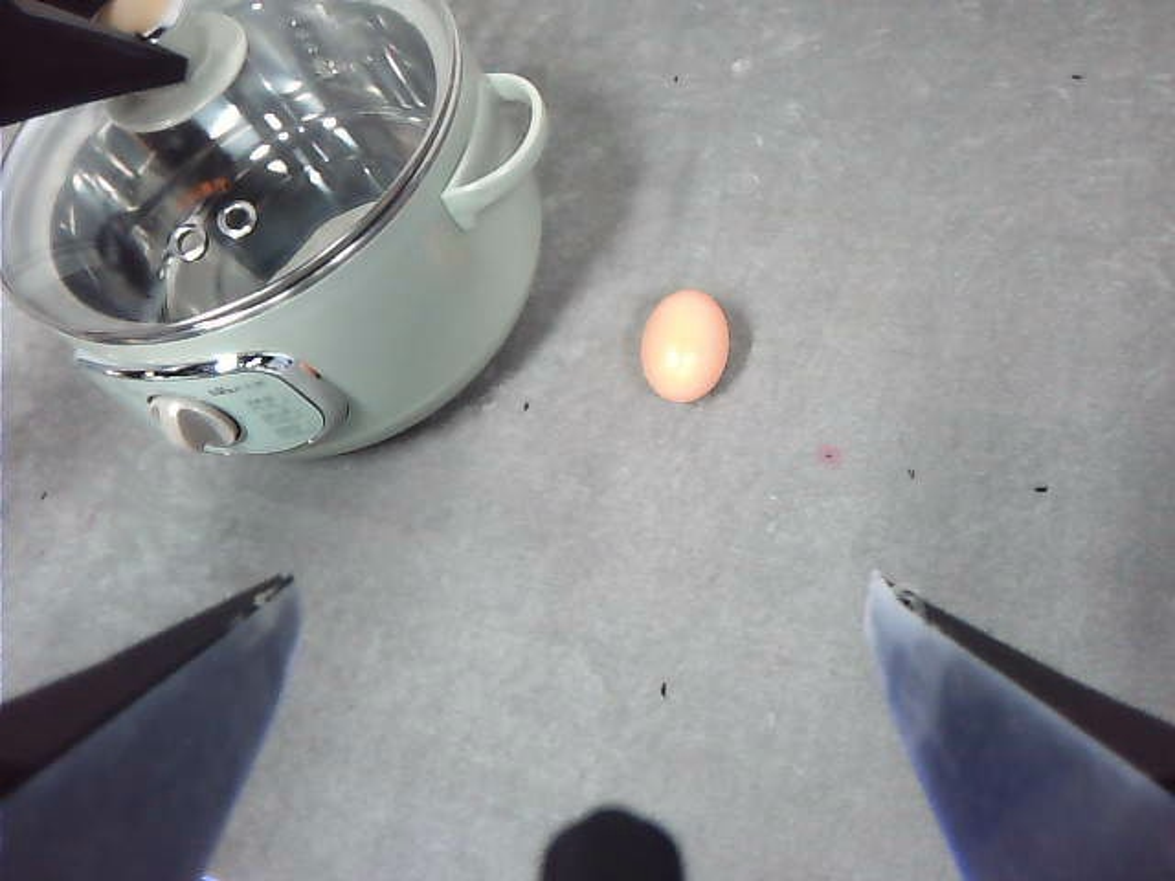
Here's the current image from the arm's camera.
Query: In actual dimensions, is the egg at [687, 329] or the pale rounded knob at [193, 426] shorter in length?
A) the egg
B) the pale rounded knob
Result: B
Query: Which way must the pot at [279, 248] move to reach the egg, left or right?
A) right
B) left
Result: A
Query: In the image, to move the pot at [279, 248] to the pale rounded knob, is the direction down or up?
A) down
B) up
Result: A
